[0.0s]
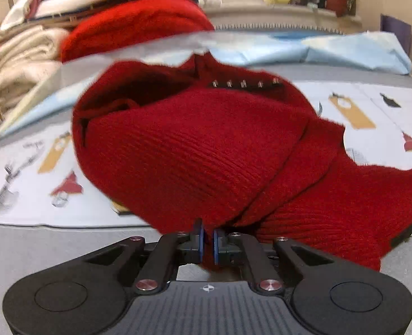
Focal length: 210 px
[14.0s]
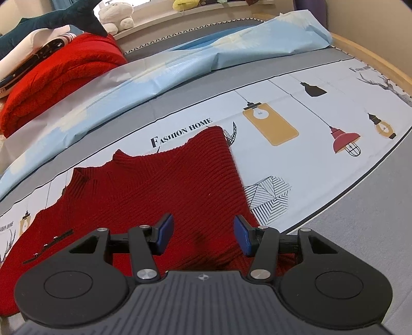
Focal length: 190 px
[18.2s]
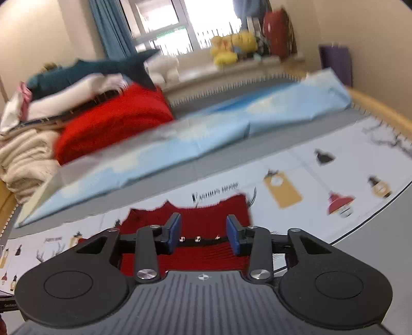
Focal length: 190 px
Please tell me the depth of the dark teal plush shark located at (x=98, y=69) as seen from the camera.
around 742 mm
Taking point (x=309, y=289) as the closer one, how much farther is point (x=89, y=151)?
around 689 mm
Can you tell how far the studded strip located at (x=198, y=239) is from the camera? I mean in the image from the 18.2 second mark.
around 363 mm
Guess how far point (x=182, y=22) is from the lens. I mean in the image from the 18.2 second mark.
around 1551 mm
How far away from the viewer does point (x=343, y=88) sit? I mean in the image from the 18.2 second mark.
around 628 mm
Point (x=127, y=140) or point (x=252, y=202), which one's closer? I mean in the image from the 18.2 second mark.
point (x=252, y=202)
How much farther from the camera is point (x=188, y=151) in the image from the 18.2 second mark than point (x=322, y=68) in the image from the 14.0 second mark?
239 mm
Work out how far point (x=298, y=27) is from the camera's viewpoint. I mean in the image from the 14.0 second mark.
around 512 mm
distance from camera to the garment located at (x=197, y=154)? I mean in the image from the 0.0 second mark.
around 178 mm
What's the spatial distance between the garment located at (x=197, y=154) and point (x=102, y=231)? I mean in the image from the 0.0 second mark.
around 153 mm
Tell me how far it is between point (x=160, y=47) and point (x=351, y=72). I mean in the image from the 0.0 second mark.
around 601 mm
